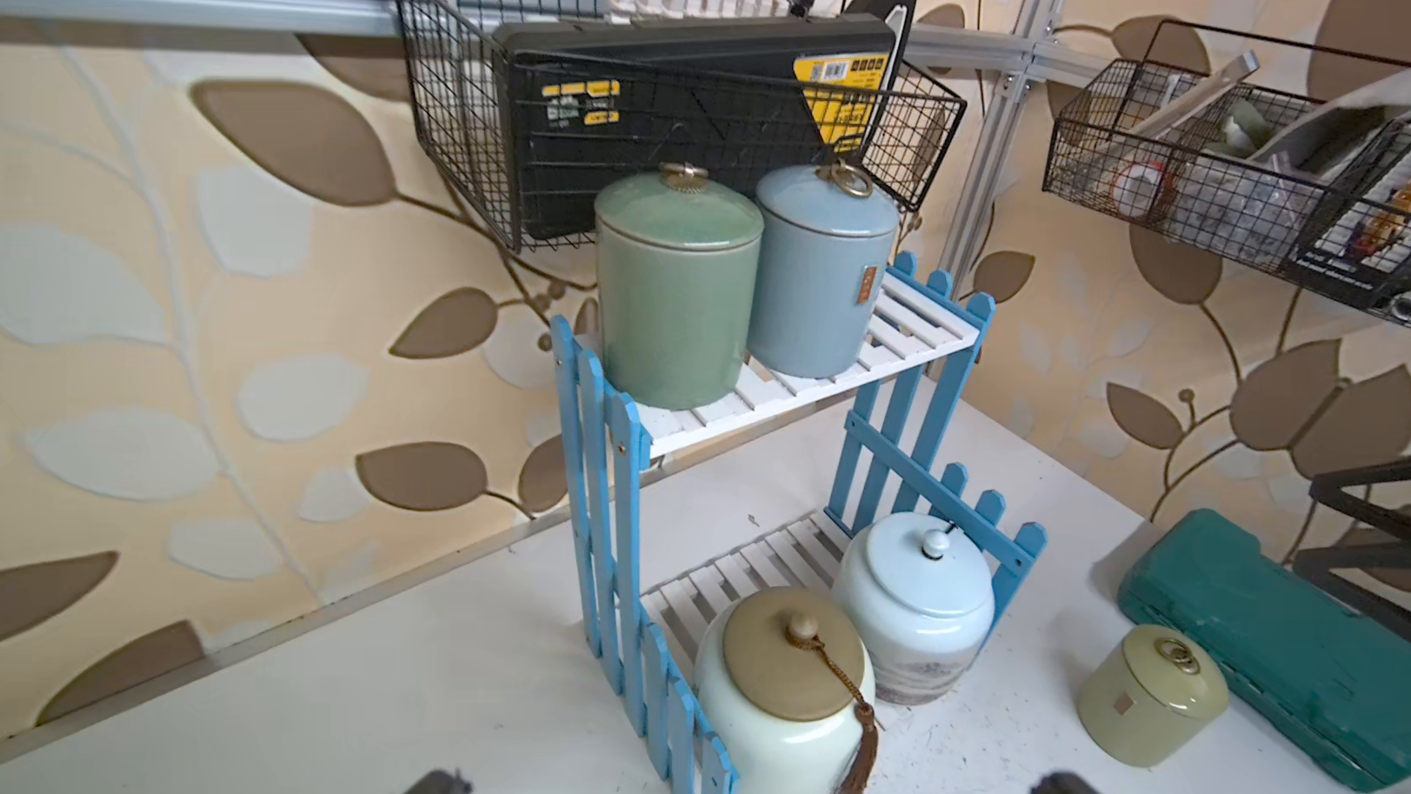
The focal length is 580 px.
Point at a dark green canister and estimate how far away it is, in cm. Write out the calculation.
Location: (677, 225)
Edges: (600, 289), (753, 283)
Size in pixels = sqrt((753 - 600)**2 + (289 - 283)**2) = 153 px
True size ~ 7.3 cm
Depth = focal length * true size / size in pixels = 580 * 7.3 / 153 = 27.7 cm
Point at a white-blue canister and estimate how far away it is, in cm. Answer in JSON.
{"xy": [828, 232], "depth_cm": 29.2}
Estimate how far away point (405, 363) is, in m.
0.461
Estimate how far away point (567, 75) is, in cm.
26.3
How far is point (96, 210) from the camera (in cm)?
31.4
